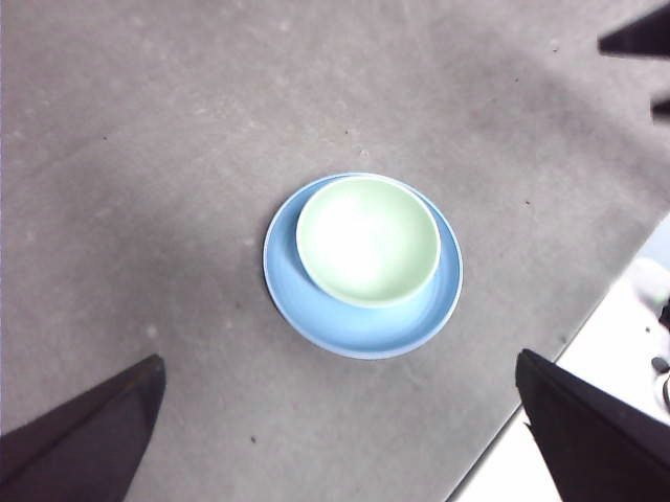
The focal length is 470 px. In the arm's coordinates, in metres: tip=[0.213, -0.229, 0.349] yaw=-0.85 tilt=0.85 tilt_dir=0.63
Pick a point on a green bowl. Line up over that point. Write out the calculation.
Green bowl: at (366, 234)
Spot straight below the gripper: (309, 464)
Offset right in the picture ≈ 0.054 m
Offset up in the picture ≈ 0.219 m
Picture right, in the arm's axes = (cos(yaw), sin(yaw)) = (cos(-0.85), sin(-0.85)) = (0.660, -0.751)
Picture up, in the arm's axes = (-sin(yaw), cos(yaw)) = (0.751, 0.660)
Move = offset right × picture right + offset up × picture up = 0.054 × (0.660, -0.751) + 0.219 × (0.751, 0.660) = (0.200, 0.104) m
Target = tip + move = (0.213, -0.229) + (0.200, 0.104) = (0.413, -0.125) m
Distance to move = √(0.200² + 0.104²) = 0.225 m
Lined up already (within 0.02 m)? 0.225 ≥ 0.02, so no
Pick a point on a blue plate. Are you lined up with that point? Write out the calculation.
Blue plate: at (348, 329)
Spot straight below the gripper: (309, 464)
Offset right in the picture ≈ 0.034 m
Offset up in the picture ≈ 0.118 m
Picture right, in the arm's axes = (cos(yaw), sin(yaw)) = (cos(-0.85), sin(-0.85)) = (0.660, -0.751)
Picture up, in the arm's axes = (-sin(yaw), cos(yaw)) = (0.751, 0.660)
Move = offset right × picture right + offset up × picture up = 0.034 × (0.660, -0.751) + 0.118 × (0.751, 0.660) = (0.111, 0.052) m
Target = tip + move = (0.213, -0.229) + (0.111, 0.052) = (0.324, -0.177) m
Distance to move = √(0.111² + 0.052²) = 0.123 m
Lined up (within 0.02 m)? 0.123 ≥ 0.02, so no
